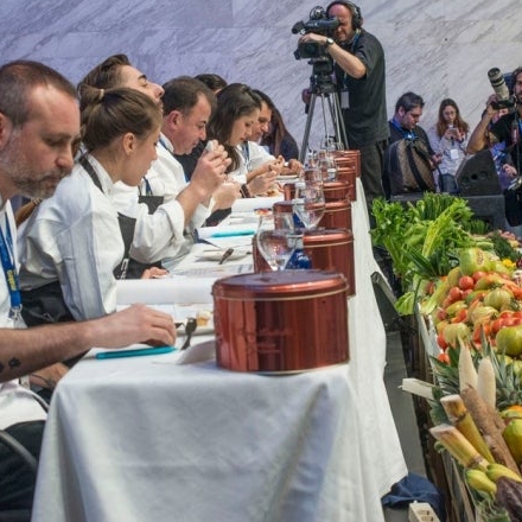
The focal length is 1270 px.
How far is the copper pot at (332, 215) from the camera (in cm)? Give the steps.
Endpoints: (317, 224), (352, 224)
True size ≈ 9.1 cm
Apparent size = 352 - 317 = 35 px
Depth = focal length * true size / apparent size = 1270 * 9.1 / 35 = 330.2 cm
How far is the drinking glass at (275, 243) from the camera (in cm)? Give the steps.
Endpoints: (272, 218), (272, 270)
True size ≈ 10.1 cm
Apparent size = 270 - 218 = 52 px
Depth = focal length * true size / apparent size = 1270 * 10.1 / 52 = 246.7 cm
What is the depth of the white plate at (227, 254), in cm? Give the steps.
Endpoints: (197, 258), (251, 253)
True size ≈ 16.3 cm
Apparent size = sqrt((251 - 197)^2 + (258 - 253)^2) = 54 px
Depth = focal length * true size / apparent size = 1270 * 16.3 / 54 = 383.4 cm
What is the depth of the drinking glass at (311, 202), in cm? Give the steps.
Endpoints: (309, 167), (309, 229)
True size ≈ 15.3 cm
Apparent size = 229 - 167 = 62 px
Depth = focal length * true size / apparent size = 1270 * 15.3 / 62 = 313.4 cm
